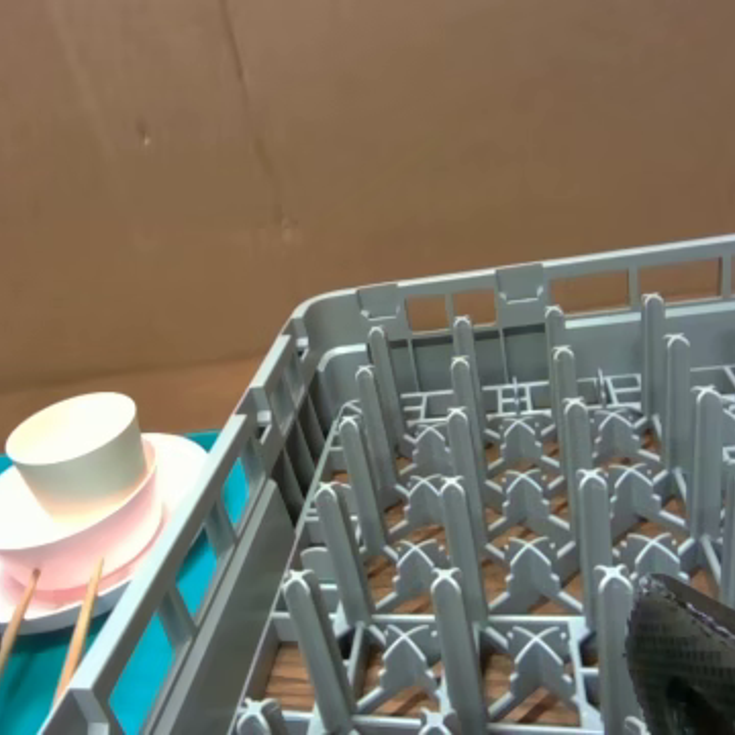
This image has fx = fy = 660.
how far do I still have to push forward to be even with the plate at (70, 542)
Around 0.22 m forward.
Should the jaws be shifted right to match up with the plate at (70, 542)? (Y/N)
N.
